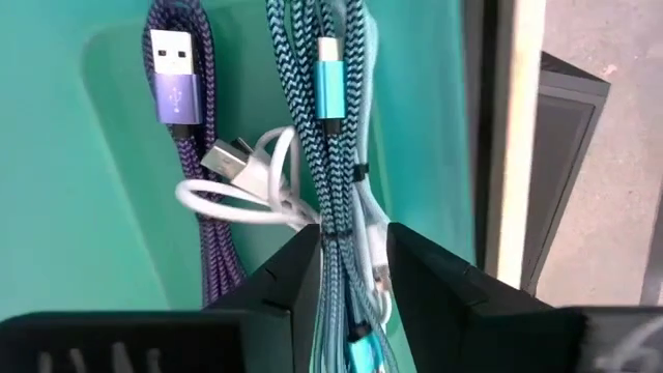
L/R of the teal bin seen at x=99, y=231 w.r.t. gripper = left
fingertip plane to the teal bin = 2.8 cm
